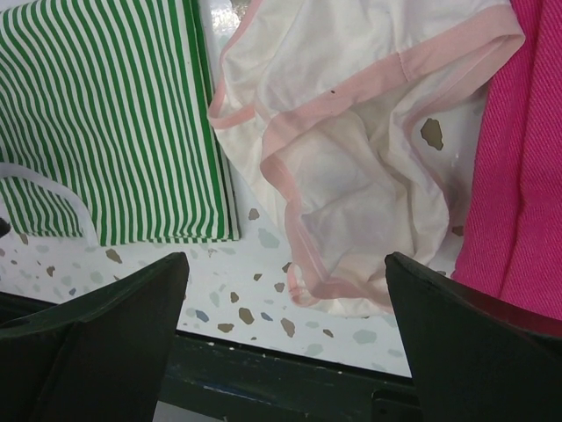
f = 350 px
The distance from the camera to the spot at [117, 221] is thirty centimetres.
Between the spot at [77, 281] and the spot at [17, 140], the lens is nearest to the spot at [17, 140].
The camera depth at the spot at [333, 77] is seventeen centimetres.
Along the depth axis, the spot at [315, 346] lies beyond the spot at [410, 30] by fourteen centimetres.
The camera sees the spot at [176, 396] at a depth of forty centimetres.
Going straight from the spot at [17, 140] to the spot at [315, 346] covers thirty-three centimetres.
The direct distance between the spot at [176, 396] and the spot at [117, 221] works out to twenty-three centimetres.
